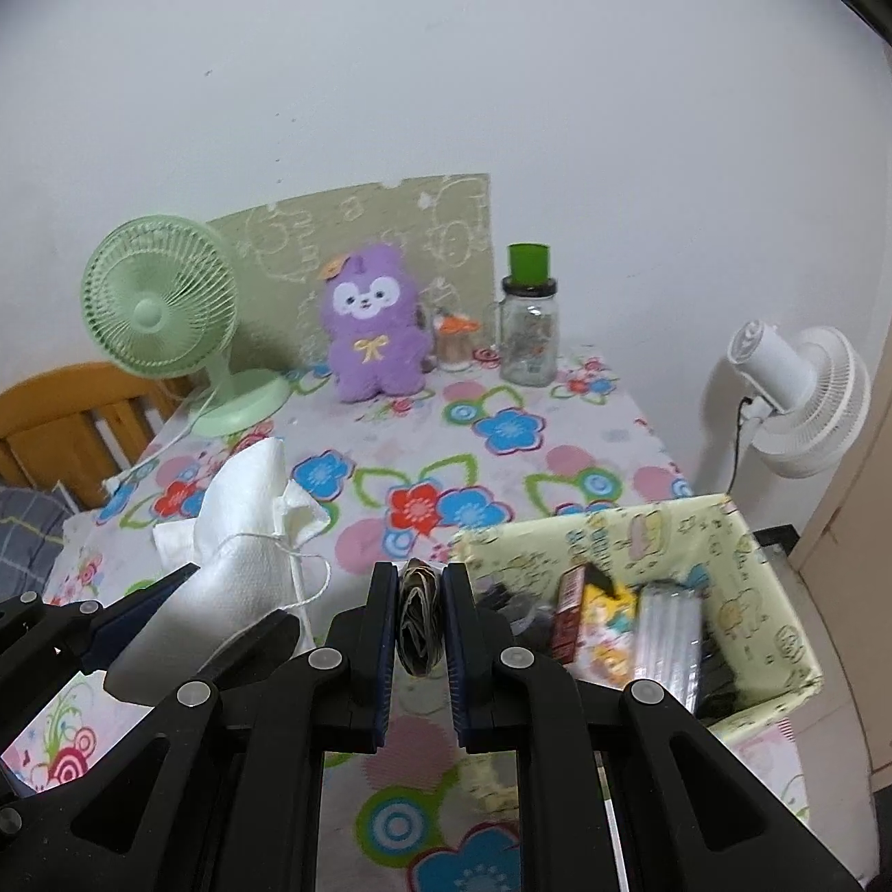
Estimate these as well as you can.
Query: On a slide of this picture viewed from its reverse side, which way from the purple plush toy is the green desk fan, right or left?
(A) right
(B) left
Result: A
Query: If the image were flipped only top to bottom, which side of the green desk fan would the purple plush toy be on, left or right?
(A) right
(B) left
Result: A
